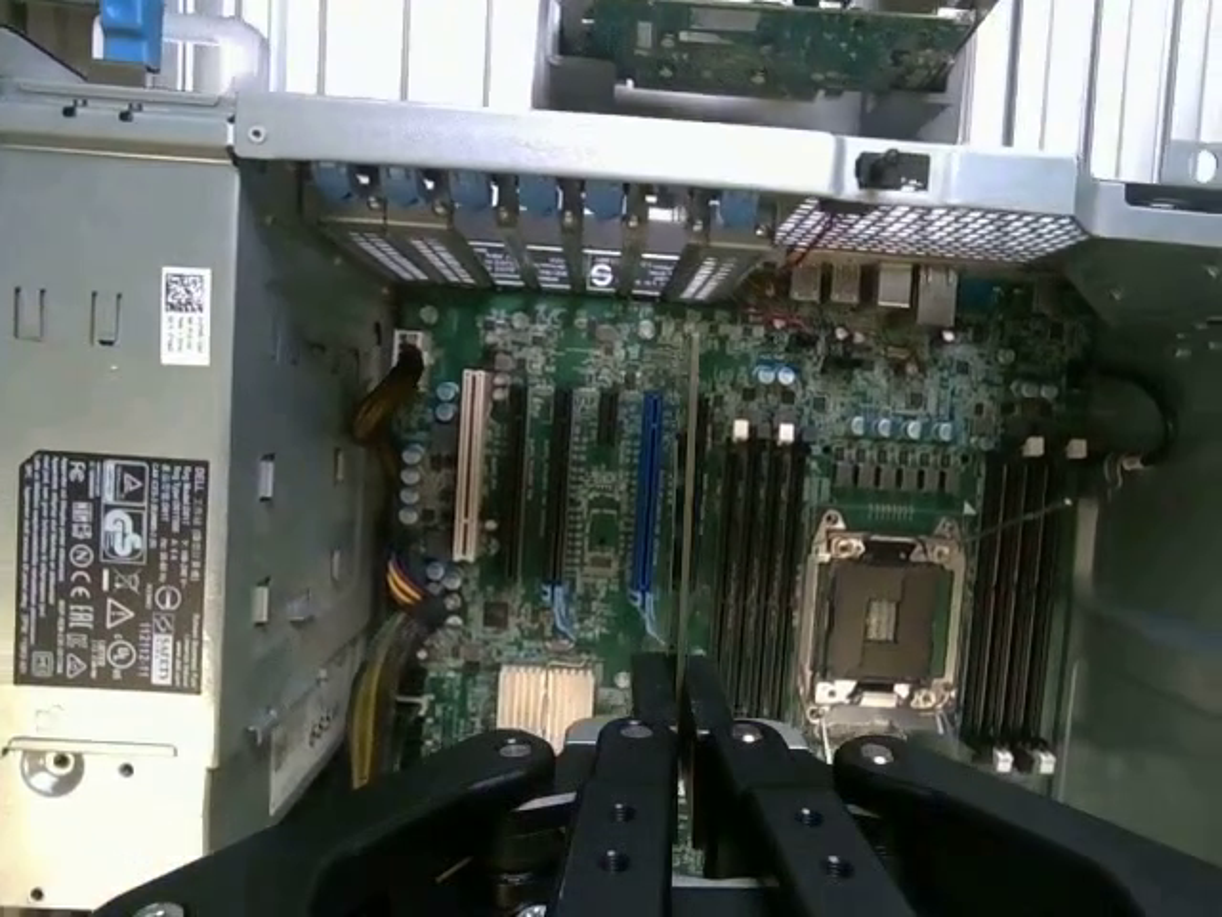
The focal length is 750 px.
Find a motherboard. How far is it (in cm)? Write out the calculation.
Location: (749, 482)
Endpoints: (396, 507), (1055, 510)
Apparent span = sqrt((1055 - 396)**2 + (510 - 507)**2) = 659 px
Actual span ~ 31.1 cm
Distance = focal length * actual span / apparent span = 750 * 31.1 / 659 = 35.4 cm
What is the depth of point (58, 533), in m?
0.201
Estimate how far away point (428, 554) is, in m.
0.349
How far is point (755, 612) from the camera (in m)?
0.356
